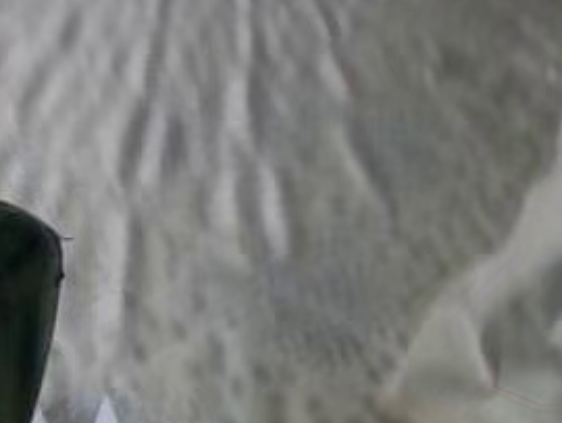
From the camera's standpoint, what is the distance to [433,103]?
60.9cm

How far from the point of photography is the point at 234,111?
56.7 cm

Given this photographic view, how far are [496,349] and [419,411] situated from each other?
0.039 m

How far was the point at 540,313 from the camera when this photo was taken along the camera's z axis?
322 mm

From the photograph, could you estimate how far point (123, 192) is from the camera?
1.531 ft

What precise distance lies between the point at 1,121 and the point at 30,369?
46.3cm

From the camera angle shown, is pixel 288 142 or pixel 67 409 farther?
pixel 288 142

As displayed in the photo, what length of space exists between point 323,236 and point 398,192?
2.76 inches

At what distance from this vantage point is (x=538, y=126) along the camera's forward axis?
23.45 inches

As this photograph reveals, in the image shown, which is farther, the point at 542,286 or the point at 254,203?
the point at 254,203

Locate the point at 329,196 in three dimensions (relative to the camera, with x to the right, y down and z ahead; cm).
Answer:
(2.8, -0.8, 48.5)

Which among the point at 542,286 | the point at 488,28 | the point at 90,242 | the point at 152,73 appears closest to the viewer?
the point at 542,286

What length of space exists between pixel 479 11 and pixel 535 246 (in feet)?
1.695

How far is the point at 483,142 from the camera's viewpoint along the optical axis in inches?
22.20

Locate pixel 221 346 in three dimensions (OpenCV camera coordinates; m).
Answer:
(-0.025, 0.058, 0.364)

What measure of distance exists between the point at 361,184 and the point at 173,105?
147 millimetres

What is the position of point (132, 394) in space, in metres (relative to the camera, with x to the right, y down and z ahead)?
(-0.059, 0.072, 0.335)

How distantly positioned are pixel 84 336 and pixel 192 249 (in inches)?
3.25

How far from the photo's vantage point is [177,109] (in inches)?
22.14

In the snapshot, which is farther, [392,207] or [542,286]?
[392,207]

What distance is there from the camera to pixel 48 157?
1.620 feet

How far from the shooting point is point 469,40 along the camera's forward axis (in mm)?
728

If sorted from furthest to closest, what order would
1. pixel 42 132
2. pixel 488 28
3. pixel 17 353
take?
pixel 488 28
pixel 42 132
pixel 17 353
